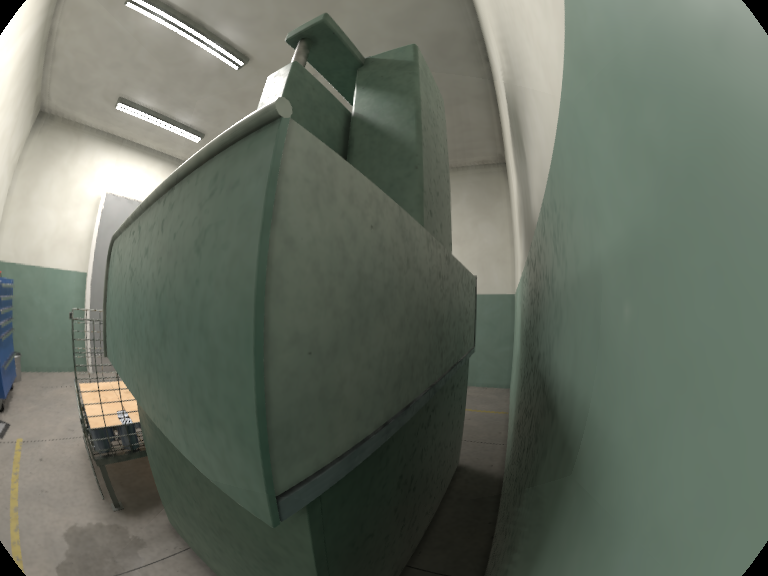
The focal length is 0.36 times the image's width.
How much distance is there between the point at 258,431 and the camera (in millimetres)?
207

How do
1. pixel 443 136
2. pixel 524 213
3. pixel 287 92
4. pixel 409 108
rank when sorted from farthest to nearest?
1. pixel 443 136
2. pixel 524 213
3. pixel 409 108
4. pixel 287 92

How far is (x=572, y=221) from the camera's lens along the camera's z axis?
24.4 centimetres

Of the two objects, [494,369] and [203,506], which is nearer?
[203,506]

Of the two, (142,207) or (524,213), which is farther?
(524,213)

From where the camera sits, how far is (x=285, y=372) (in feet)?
0.825

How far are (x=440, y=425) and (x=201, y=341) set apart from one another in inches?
34.49

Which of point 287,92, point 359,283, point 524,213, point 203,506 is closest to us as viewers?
point 359,283

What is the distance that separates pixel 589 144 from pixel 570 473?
0.276 m

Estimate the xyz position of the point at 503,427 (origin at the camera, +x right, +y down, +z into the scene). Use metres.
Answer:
(0.958, 1.119, 1.887)

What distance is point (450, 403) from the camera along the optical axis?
1038 mm

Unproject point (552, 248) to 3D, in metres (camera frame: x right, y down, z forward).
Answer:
(0.271, -0.064, 0.387)

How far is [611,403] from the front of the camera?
12.3cm

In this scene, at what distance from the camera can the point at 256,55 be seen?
1514 millimetres

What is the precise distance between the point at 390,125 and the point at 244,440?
3.076 feet

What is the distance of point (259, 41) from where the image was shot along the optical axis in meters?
1.371

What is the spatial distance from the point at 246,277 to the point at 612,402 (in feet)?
0.967

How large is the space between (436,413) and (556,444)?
630 mm

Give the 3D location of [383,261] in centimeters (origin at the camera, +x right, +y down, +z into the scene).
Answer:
(-0.1, -4.3, 45.1)

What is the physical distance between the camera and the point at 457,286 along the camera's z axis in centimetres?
103.1

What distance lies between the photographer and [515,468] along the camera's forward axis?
2.211 feet

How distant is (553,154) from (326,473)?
0.503 m

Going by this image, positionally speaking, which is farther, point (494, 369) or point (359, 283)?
point (494, 369)
